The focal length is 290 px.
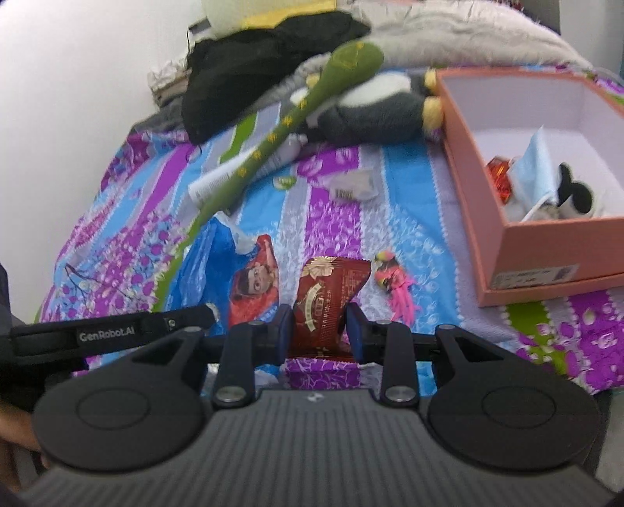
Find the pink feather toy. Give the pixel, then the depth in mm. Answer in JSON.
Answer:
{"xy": [394, 281], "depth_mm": 284}

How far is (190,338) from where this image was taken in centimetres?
8.0

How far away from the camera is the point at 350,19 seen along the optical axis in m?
0.813

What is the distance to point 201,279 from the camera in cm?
21.9

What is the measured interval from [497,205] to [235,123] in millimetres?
676

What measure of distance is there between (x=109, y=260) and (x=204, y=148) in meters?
0.370

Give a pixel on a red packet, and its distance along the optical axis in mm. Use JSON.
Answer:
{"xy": [326, 300], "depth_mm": 132}

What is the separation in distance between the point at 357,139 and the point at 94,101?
1.626 m

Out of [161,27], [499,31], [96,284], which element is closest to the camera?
[96,284]

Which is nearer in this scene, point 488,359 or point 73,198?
point 488,359

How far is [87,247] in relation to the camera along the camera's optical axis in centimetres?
54.4

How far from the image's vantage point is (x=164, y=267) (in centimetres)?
41.3

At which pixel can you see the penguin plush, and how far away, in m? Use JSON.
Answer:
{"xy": [374, 109], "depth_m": 0.407}

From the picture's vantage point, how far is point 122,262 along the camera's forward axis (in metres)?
0.487

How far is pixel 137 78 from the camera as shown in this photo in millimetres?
1420

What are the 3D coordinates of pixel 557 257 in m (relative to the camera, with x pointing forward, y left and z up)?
(0.181, -0.201, -0.014)

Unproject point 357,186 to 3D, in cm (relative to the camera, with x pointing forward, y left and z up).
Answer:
(38.8, -5.4, 7.5)

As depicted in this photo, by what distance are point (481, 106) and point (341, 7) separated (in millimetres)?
847

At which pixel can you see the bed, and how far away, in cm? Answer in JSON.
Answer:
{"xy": [332, 218], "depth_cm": 39.8}

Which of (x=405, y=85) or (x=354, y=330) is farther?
(x=405, y=85)

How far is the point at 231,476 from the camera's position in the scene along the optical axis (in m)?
0.034
